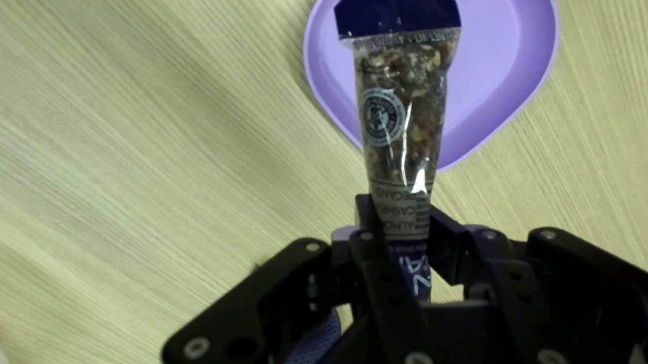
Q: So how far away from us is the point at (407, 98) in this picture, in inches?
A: 5.1 in.
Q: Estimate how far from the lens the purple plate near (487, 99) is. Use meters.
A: 0.342 m.
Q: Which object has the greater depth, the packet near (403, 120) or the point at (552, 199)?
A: The point at (552, 199).
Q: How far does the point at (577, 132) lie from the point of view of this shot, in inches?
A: 14.9 in.
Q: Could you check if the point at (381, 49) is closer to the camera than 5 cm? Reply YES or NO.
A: NO.
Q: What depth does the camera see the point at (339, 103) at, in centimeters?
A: 31.3 cm.
